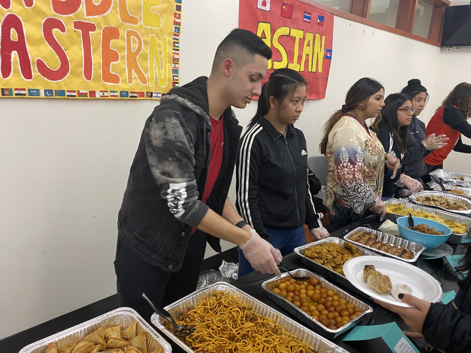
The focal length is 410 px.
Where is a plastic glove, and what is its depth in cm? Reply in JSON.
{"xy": [261, 254], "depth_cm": 119.0}
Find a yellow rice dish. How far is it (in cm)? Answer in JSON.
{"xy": [429, 216], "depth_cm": 197.6}
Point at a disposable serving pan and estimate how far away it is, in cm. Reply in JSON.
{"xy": [307, 316], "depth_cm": 114.3}
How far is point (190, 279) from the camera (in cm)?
145.7
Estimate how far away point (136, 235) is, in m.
1.246
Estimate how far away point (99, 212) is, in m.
1.890
